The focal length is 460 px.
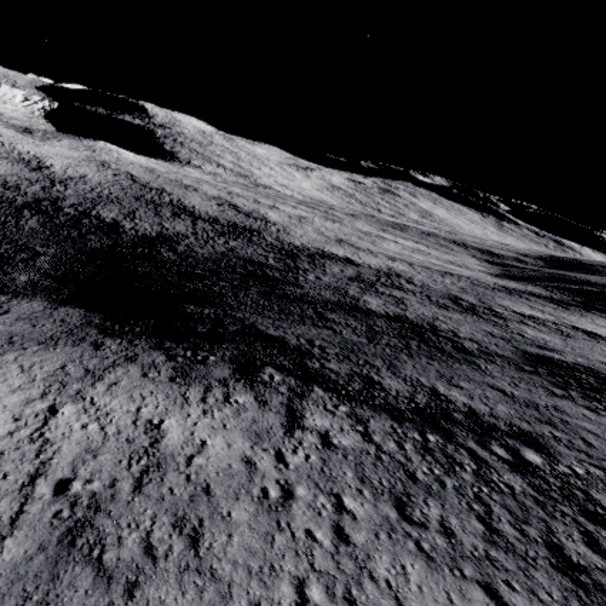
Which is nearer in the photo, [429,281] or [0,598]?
[0,598]

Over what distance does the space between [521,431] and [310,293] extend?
27.1m

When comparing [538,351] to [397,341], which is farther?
[538,351]

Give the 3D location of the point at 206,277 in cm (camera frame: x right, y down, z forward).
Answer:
(-1017, -269, 4796)

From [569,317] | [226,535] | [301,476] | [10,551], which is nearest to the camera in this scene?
[10,551]

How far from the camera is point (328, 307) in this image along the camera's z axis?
41863mm

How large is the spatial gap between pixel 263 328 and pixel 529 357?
2050 cm

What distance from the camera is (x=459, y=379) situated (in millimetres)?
28193

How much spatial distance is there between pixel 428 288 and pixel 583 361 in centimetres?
2406

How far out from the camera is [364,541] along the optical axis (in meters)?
13.0

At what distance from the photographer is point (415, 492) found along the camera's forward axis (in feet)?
51.9

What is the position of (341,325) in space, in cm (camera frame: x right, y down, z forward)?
(312, 184, 3670)

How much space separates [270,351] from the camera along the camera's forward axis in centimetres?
2896

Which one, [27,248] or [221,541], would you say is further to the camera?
[27,248]

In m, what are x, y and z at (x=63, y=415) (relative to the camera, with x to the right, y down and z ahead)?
(-9.21, 4.34, 17.71)

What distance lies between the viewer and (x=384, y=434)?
1984 centimetres

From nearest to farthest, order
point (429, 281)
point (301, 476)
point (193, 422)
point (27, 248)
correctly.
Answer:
point (301, 476)
point (193, 422)
point (27, 248)
point (429, 281)

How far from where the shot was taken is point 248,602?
10.3 meters

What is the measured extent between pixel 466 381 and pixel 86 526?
2255 centimetres

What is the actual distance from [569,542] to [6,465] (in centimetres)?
1739

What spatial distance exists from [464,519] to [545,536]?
250cm

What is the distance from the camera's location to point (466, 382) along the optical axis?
27.9 meters

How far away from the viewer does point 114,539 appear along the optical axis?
1150 cm
